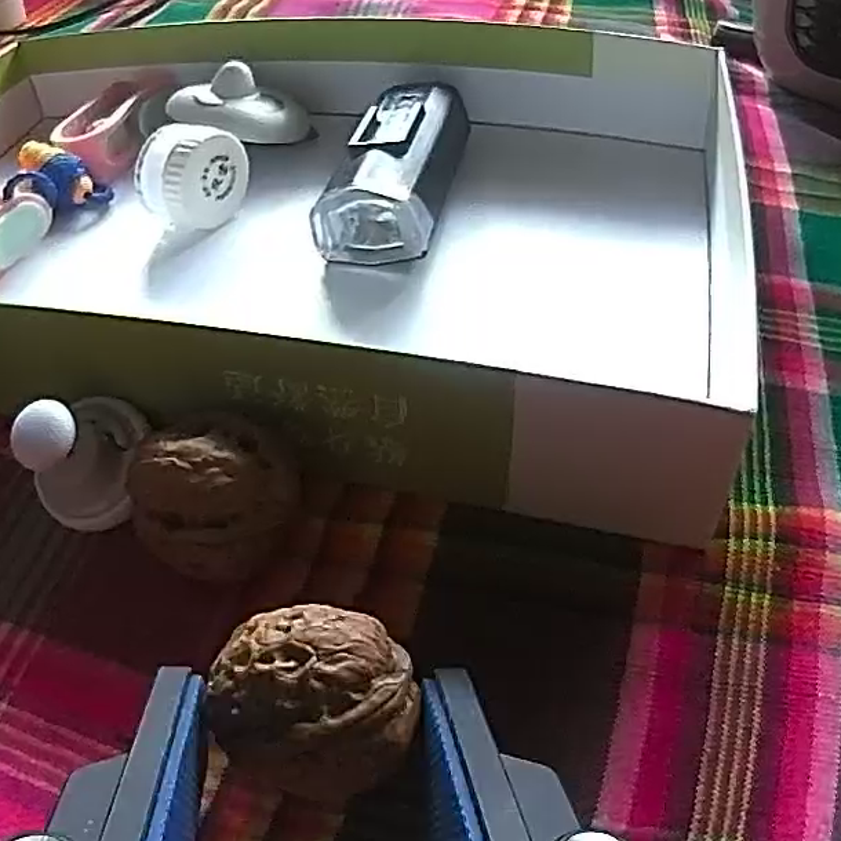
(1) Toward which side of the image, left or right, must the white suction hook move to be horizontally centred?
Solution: right
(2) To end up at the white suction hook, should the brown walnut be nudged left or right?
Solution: left
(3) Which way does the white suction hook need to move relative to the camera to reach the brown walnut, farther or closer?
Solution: closer
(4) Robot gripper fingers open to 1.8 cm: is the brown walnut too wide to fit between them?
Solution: yep
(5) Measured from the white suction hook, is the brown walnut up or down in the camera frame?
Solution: down
